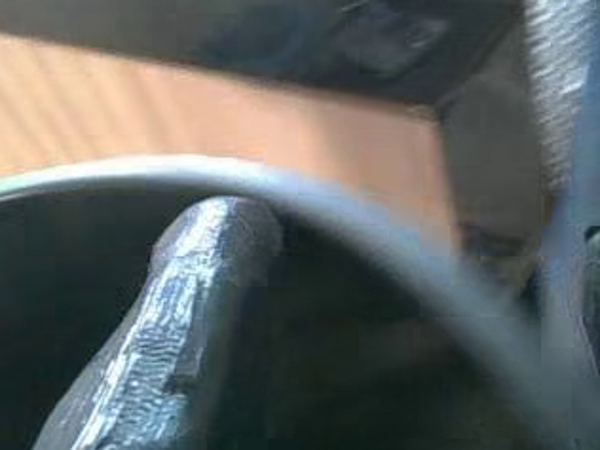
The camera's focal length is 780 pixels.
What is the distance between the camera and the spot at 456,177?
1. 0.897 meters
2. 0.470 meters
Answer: 2
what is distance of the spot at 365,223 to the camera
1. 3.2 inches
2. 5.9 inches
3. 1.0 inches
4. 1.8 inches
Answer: 2
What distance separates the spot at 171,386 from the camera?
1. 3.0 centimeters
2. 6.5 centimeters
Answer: 2
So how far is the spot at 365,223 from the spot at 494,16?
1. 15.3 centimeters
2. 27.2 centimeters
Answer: 2
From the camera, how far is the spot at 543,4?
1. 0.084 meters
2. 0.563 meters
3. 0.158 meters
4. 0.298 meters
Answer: 4
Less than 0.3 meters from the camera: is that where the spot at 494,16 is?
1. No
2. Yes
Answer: 1
